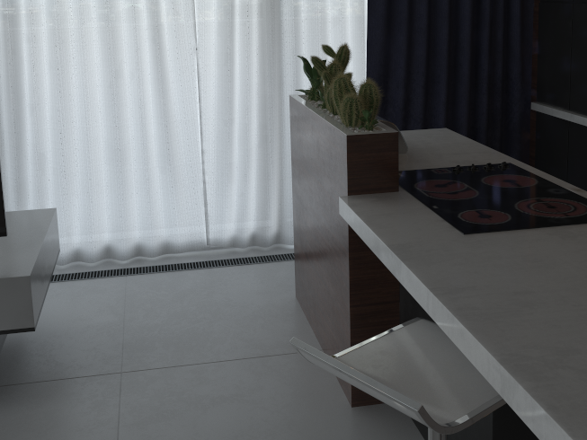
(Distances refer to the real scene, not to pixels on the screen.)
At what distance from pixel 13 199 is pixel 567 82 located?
2946 mm

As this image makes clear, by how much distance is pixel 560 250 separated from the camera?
2.05m

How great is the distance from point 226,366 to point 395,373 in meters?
1.53

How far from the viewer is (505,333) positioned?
1603 millimetres

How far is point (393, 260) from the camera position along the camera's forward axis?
2.08m

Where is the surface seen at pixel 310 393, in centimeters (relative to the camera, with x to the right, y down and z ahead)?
(6, 62, 295)

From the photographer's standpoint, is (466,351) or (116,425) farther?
(116,425)

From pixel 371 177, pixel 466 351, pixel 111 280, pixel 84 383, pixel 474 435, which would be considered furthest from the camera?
pixel 111 280

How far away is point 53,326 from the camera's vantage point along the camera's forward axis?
3575 millimetres

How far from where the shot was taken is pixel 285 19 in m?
4.18

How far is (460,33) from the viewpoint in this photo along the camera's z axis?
4307mm

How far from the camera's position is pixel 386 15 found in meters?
4.18

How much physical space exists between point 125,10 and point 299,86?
1.01 meters

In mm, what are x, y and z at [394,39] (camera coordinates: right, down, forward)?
(553, -985, 4275)

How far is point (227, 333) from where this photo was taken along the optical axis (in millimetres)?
3452

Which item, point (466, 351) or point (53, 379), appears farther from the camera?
point (53, 379)

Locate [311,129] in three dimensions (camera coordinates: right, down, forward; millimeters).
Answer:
(71, -357, 3122)

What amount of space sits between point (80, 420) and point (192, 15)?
84.8 inches

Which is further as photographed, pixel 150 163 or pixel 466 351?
pixel 150 163

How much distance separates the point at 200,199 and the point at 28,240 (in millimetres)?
1356

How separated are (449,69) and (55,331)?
2493 millimetres

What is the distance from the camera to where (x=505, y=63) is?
4465mm

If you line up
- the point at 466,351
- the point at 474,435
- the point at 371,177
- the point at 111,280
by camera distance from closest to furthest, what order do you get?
the point at 466,351
the point at 474,435
the point at 371,177
the point at 111,280
